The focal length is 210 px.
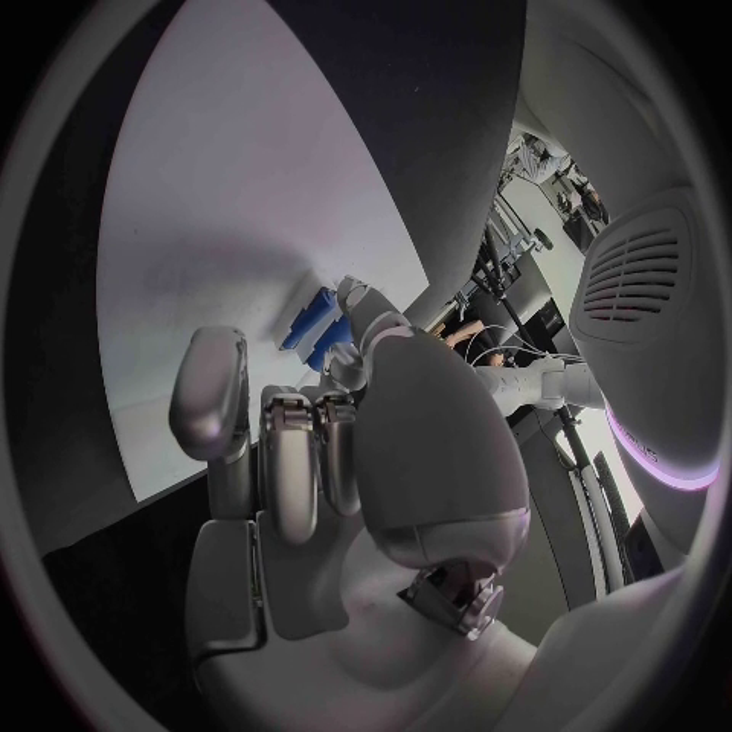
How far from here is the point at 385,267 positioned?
0.191m

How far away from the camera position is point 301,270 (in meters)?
0.121

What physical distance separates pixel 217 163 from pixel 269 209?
31 mm

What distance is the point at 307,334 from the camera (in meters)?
0.165

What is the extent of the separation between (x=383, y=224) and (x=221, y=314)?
12.0cm

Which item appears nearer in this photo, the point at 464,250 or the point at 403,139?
the point at 403,139

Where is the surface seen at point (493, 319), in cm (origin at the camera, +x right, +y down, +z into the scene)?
(99.8, -27.9, 135.0)

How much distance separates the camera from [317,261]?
0.125 metres

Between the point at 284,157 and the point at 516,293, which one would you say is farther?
the point at 516,293

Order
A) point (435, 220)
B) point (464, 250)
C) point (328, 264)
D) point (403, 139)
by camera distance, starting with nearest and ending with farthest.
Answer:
1. point (403, 139)
2. point (328, 264)
3. point (435, 220)
4. point (464, 250)

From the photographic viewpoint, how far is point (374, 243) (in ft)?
0.490

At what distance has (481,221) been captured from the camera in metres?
0.271

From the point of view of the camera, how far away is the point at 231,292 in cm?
9.4

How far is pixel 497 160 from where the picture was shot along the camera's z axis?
15.1 centimetres

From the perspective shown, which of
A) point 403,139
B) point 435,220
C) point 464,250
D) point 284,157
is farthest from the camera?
point 464,250

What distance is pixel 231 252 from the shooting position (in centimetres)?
7.8

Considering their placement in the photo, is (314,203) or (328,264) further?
(328,264)

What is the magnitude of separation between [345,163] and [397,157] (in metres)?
0.038

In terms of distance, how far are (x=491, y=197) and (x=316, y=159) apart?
27.7cm

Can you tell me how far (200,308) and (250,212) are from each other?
0.160 ft

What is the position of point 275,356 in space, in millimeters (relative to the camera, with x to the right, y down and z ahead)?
(-79, -7, 179)

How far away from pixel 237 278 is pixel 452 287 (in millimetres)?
576

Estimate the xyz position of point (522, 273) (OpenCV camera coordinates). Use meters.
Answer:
(1.202, -0.550, 1.196)
